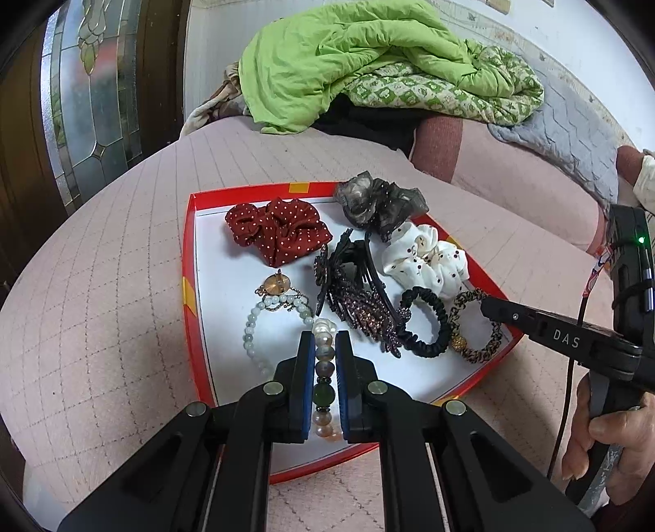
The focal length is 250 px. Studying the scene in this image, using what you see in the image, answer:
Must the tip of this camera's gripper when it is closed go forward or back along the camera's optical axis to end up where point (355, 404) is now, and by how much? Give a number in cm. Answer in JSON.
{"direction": "back", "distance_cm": 5.9}

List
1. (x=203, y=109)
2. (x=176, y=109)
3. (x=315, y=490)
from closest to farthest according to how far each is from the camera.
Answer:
(x=315, y=490) < (x=203, y=109) < (x=176, y=109)

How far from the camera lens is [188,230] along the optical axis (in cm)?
19.7

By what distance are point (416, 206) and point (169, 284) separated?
9.40 inches

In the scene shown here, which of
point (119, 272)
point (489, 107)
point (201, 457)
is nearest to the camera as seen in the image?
point (201, 457)

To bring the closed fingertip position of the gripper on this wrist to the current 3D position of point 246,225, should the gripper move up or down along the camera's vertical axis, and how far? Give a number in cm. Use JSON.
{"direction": "up", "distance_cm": 7.0}

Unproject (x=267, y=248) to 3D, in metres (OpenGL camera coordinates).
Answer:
(-0.046, 0.020, -0.194)

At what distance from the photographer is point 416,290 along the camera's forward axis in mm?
201

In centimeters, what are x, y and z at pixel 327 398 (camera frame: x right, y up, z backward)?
(0.1, -5.9, -11.1)

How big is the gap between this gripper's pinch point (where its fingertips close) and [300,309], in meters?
0.054

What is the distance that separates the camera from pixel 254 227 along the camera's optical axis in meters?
0.172

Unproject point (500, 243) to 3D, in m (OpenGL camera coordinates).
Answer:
(0.295, 0.052, -0.349)

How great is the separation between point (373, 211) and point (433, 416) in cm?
21.8

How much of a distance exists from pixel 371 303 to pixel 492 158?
1.905 ft

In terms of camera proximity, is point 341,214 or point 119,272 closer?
point 119,272

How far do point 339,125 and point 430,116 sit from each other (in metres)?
0.232

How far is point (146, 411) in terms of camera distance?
0.111 meters

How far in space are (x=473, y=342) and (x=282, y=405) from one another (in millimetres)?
186

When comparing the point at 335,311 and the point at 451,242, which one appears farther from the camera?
the point at 451,242

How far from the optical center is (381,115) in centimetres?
51.0

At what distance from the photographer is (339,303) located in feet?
0.587

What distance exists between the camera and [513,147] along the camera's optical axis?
1.500ft

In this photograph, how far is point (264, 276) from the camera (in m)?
0.201

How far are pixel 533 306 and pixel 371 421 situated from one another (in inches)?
12.92

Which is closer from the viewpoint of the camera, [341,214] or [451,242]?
[451,242]

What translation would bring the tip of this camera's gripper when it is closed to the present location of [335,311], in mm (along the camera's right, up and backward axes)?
(8, 7, -55)

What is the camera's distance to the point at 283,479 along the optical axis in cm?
8.5
